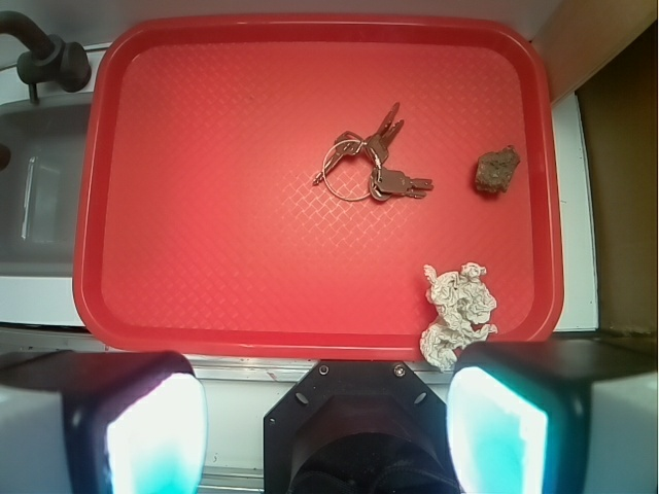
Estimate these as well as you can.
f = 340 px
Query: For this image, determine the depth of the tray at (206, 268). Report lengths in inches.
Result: about 11.4 in
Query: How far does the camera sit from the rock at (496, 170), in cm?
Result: about 27.2 cm
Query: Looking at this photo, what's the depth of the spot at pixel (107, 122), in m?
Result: about 0.299 m
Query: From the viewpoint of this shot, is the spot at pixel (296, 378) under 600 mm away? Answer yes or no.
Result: yes
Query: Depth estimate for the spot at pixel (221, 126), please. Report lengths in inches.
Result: about 11.9 in
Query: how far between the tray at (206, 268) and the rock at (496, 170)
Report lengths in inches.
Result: about 10.1 in
